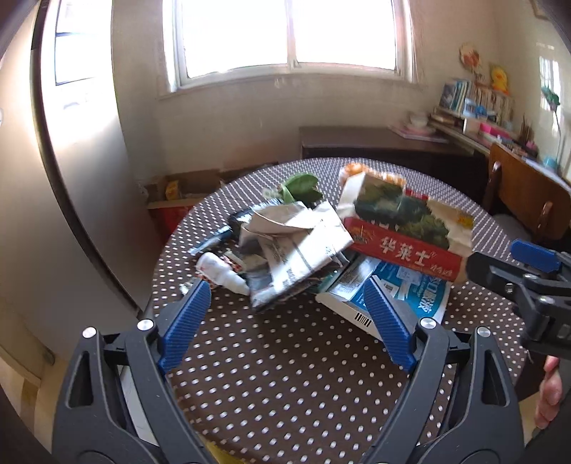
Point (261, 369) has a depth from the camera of 14.8 centimetres.
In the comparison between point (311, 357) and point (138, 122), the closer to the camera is point (311, 357).
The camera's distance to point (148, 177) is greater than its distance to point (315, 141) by 40.3 centimetres.
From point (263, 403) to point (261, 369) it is 3.0 centimetres.
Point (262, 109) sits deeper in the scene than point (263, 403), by 98.1 centimetres.
